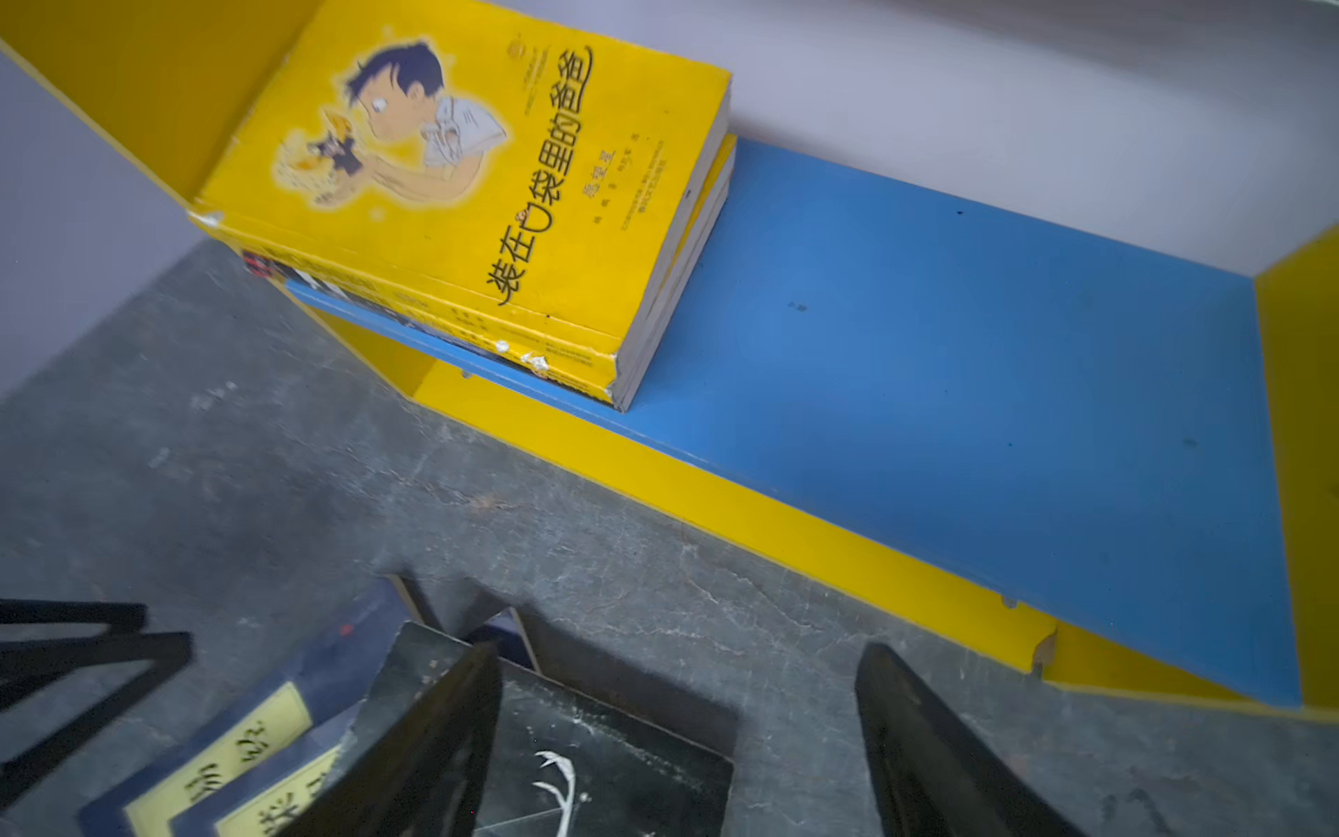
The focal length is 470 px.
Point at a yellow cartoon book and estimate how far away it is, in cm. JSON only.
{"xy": [467, 158], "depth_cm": 20.3}
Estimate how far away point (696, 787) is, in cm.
25.3
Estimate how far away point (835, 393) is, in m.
0.227
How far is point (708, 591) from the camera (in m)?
0.326
